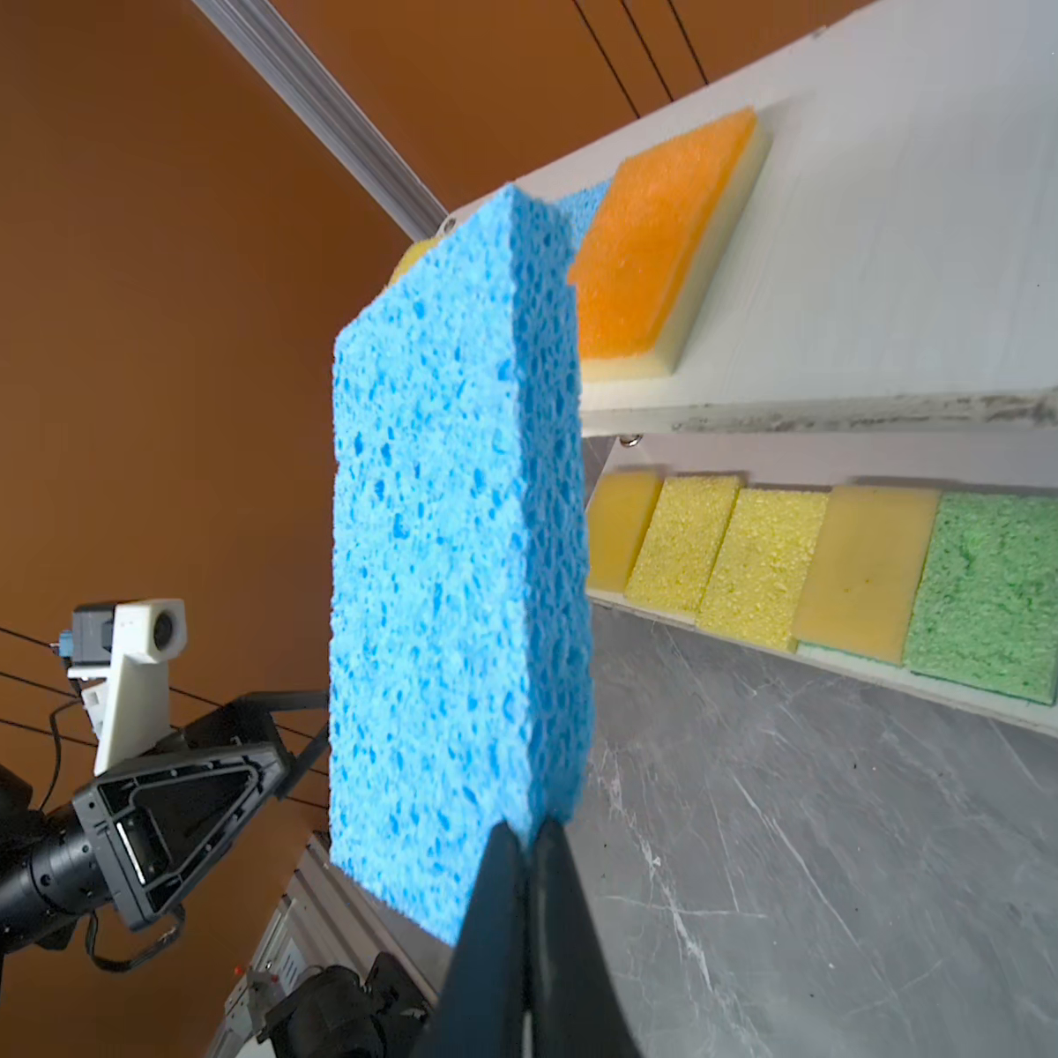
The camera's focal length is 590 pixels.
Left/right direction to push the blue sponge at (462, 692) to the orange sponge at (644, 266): right.
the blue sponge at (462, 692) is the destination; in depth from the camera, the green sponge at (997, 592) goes closer
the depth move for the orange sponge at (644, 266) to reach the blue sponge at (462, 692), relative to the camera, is closer
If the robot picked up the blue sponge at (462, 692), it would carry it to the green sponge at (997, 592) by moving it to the right in the frame.
